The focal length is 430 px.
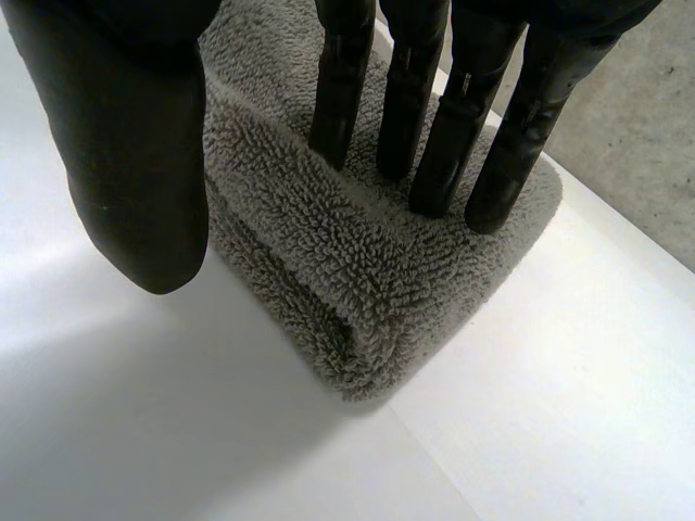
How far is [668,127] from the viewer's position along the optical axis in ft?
1.66

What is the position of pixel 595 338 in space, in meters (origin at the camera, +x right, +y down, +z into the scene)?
(0.142, 0.046, 0.240)

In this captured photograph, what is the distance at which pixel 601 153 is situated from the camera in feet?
1.81

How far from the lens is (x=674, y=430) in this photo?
0.21 m

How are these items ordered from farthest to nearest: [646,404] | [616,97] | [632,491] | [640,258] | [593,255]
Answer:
[616,97] → [640,258] → [593,255] → [646,404] → [632,491]

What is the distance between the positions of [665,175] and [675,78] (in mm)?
110

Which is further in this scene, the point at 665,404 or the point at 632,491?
the point at 665,404

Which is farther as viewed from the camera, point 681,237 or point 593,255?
point 681,237

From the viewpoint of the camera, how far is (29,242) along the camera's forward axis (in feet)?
0.43

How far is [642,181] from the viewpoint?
0.53 metres

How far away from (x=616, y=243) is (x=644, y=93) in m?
0.22

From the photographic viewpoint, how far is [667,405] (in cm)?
22.9

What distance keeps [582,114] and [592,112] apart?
0.01m

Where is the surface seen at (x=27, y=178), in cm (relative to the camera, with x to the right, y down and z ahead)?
(-10.8, -2.7, 14.4)

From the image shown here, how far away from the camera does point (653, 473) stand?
0.601 feet

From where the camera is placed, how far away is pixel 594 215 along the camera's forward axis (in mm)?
477

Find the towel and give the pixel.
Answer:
(327, 293)

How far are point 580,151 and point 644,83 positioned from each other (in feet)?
0.33
